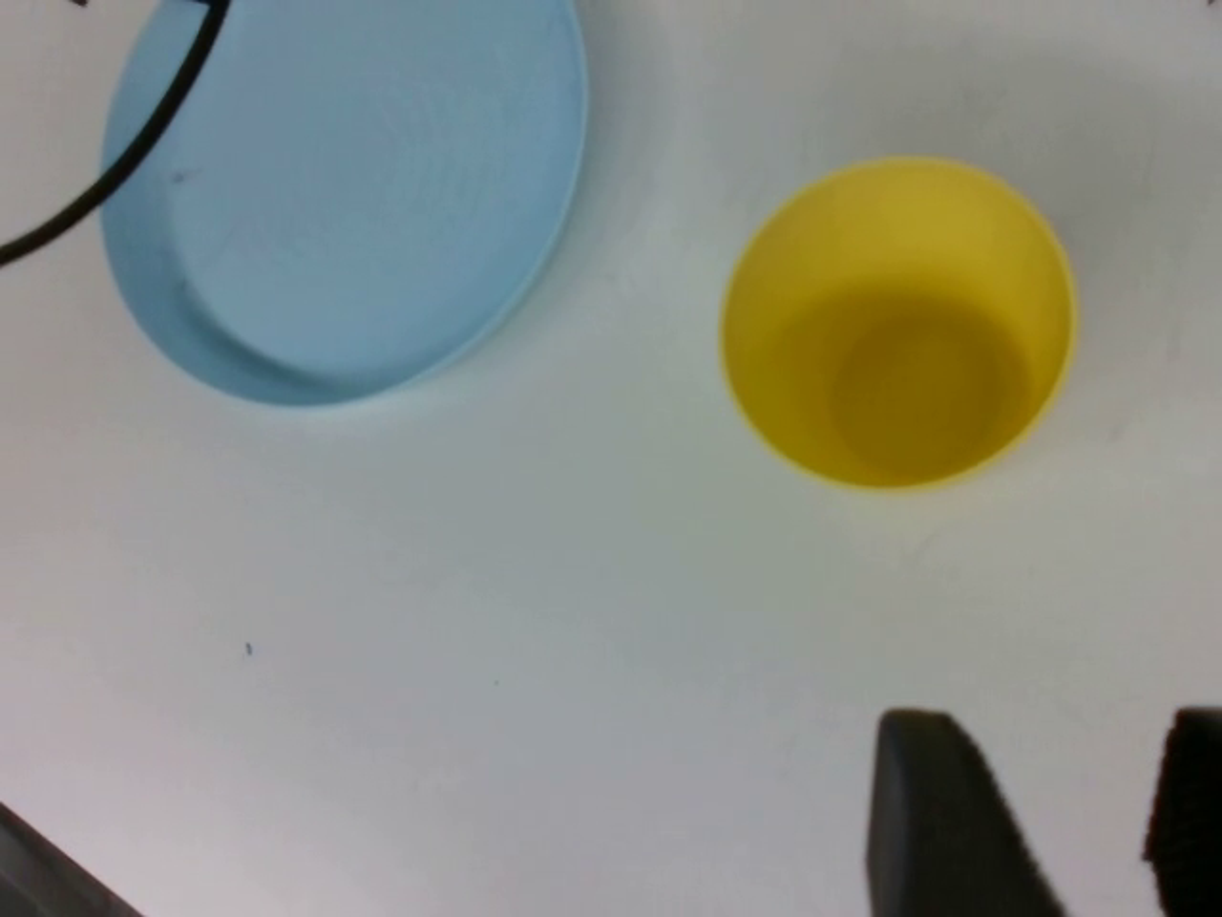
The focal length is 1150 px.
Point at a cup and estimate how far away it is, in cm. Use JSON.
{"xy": [898, 314], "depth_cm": 34.8}
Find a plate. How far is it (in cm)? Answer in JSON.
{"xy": [342, 180], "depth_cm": 41.9}
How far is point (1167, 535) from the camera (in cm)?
32.5
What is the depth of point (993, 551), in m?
0.338
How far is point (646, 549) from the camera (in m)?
0.368
